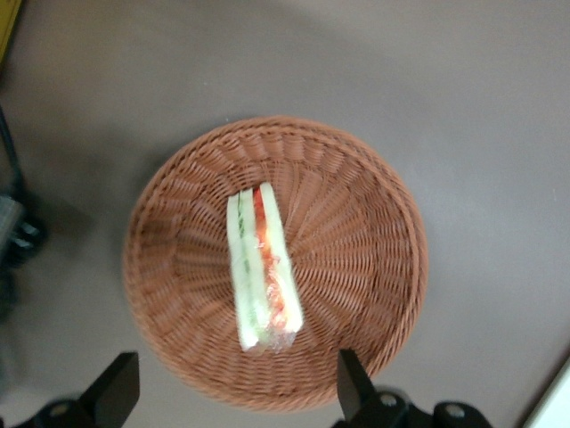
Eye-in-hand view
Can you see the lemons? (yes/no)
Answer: no
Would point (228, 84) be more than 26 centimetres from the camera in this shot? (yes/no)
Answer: yes
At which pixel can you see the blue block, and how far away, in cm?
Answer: blue block not visible
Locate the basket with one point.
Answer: (375, 223)
